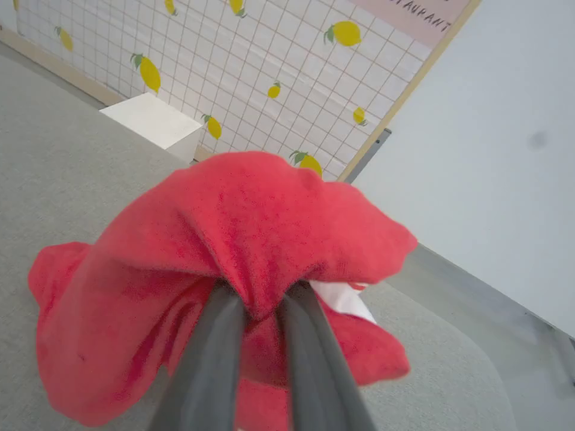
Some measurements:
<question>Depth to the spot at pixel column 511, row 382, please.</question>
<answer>Somewhere near 1086 millimeters.</answer>
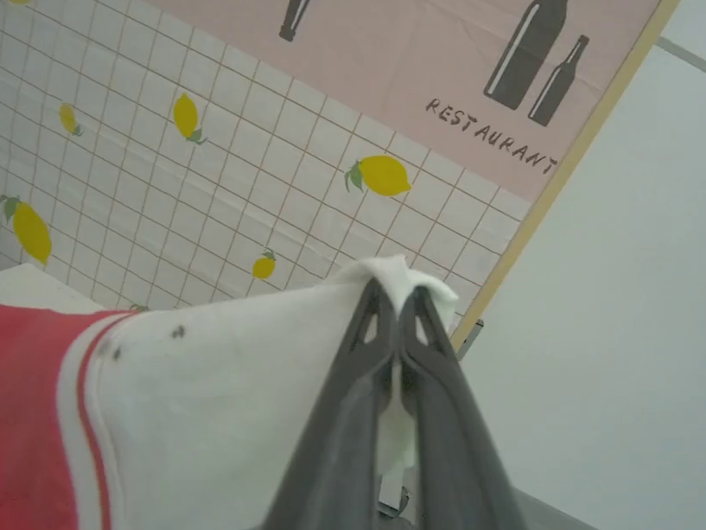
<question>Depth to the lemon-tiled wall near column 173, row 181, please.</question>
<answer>Somewhere near 618 millimeters.</answer>
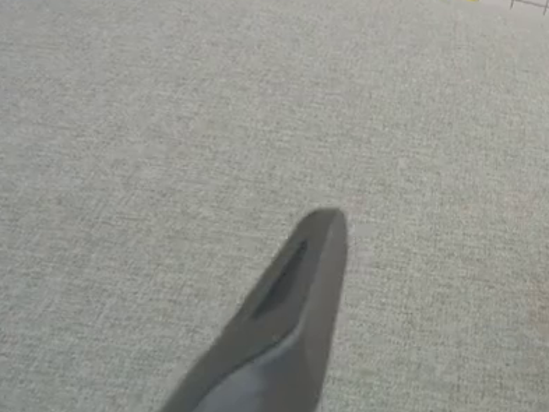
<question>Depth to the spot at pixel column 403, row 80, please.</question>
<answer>Somewhere near 332 millimeters.</answer>
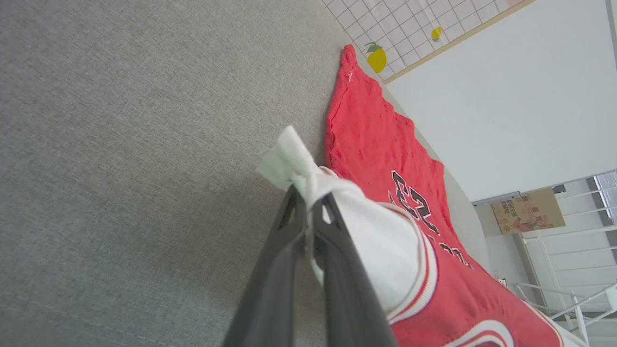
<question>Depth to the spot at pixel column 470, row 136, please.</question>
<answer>Somewhere near 1331 millimeters.</answer>
